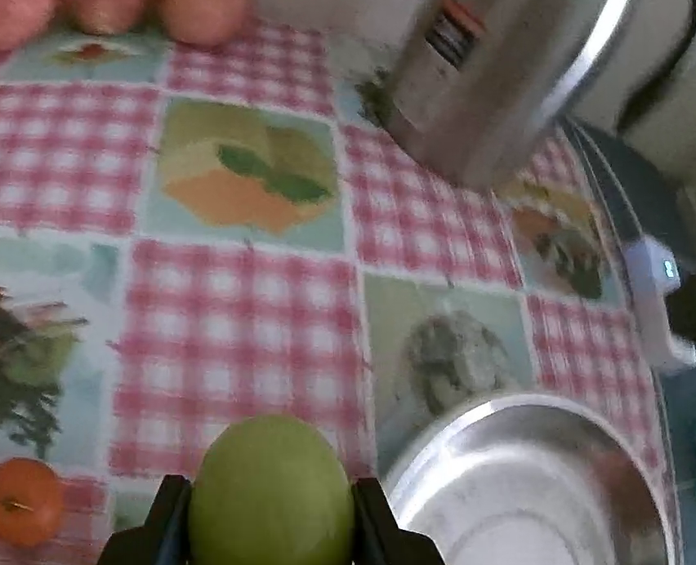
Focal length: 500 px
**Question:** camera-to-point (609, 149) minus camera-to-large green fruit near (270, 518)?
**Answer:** about 441 mm

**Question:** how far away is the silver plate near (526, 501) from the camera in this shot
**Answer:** about 258 mm

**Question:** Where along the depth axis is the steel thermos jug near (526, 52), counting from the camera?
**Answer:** about 283 mm

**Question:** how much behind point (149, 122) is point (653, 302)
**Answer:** about 80 mm

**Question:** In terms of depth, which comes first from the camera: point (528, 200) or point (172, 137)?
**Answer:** point (172, 137)

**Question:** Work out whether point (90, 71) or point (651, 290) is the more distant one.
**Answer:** point (651, 290)

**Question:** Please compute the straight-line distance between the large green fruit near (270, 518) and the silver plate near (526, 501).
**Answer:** about 223 mm

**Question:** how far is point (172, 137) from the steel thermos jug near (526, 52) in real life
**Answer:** about 230 mm

